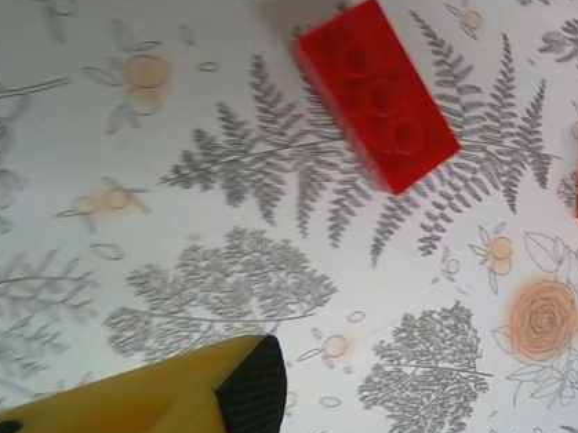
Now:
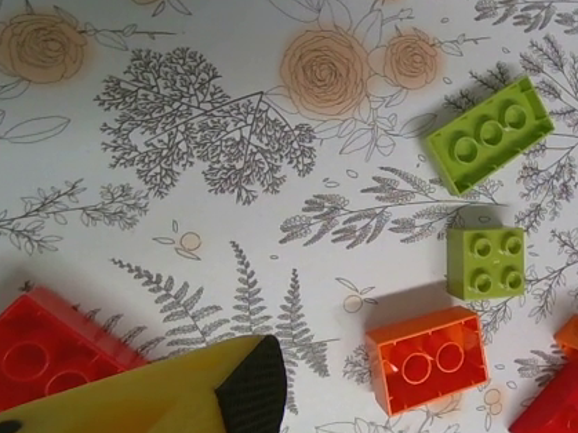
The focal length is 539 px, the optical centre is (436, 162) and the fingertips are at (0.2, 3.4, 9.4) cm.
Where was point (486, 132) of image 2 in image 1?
out of view
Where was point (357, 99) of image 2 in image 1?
out of view
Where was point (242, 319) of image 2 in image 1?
[494, 108]
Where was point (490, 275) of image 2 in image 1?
out of view
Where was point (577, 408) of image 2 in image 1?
out of view
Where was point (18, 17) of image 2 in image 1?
out of view
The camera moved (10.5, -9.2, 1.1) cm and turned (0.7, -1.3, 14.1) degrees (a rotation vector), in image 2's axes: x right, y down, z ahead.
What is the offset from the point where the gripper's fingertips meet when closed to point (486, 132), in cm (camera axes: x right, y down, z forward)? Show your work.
In image 1: out of view, so can't triangulate
Depth ≈ 26.1 cm
Right of the camera = (x - centre x) × depth / focal length = (486 - 436) × 26.1 / 539 = 2.4 cm
Down from the camera = (y - centre y) × depth / focal length = (132 - 162) × 26.1 / 539 = -1.5 cm
Offset = (right, down, depth) - fingertips = (2.4, -1.5, 26.1) - (0.2, 3.4, 9.4) = (2.2, -4.9, 16.7) cm
Is that point where the fingertips would close? no
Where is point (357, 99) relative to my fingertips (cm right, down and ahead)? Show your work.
In image 1: out of view, so can't triangulate
Depth ≈ 24.5 cm
Right of the camera = (x - centre x) × depth / focal length = (357 - 436) × 24.5 / 539 = -3.6 cm
Down from the camera = (y - centre y) × depth / focal length = (99 - 162) × 24.5 / 539 = -2.9 cm
Offset = (right, down, depth) - fingertips = (-3.6, -2.9, 24.5) - (0.2, 3.4, 9.4) = (-3.8, -6.3, 15.1) cm
Is that point where the fingertips would close? no
